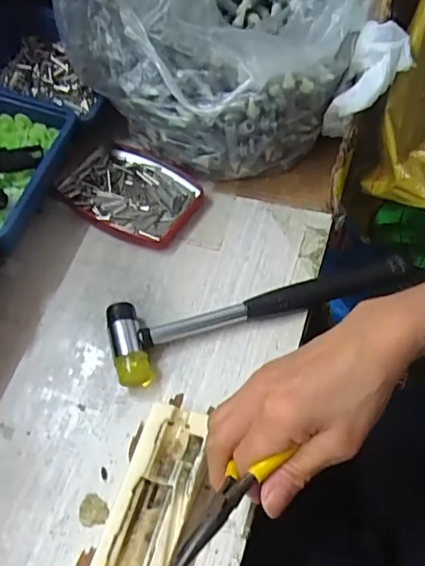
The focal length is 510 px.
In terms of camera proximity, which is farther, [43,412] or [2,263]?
[2,263]

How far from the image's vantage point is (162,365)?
1.250 feet

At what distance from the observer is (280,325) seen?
389 mm

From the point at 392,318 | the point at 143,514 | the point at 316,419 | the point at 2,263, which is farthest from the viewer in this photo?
the point at 2,263

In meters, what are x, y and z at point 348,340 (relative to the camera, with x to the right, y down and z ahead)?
(0.074, 0.031, 0.272)

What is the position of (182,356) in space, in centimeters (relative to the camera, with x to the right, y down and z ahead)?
(-2.2, 5.6, 38.2)

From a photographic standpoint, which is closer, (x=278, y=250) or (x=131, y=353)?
(x=131, y=353)

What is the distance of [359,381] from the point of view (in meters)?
0.251

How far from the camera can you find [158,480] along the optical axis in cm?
32.1

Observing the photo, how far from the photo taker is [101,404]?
1.208 ft

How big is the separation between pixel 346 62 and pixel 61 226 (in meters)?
0.275

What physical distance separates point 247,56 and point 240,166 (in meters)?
0.088

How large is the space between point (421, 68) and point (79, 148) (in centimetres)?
31.4

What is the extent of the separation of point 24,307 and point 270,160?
0.788 ft

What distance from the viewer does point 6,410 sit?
37.0cm

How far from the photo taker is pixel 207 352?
380 mm

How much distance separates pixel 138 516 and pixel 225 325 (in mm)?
145

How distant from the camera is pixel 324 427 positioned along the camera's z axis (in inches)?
9.85

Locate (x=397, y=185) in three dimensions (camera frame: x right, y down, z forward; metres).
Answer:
(0.149, -0.078, 0.407)

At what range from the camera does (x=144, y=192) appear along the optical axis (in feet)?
1.536

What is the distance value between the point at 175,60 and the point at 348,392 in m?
0.288

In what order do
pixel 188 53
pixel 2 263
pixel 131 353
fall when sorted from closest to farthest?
pixel 131 353 < pixel 188 53 < pixel 2 263

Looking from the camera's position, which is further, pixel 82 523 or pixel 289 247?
pixel 289 247
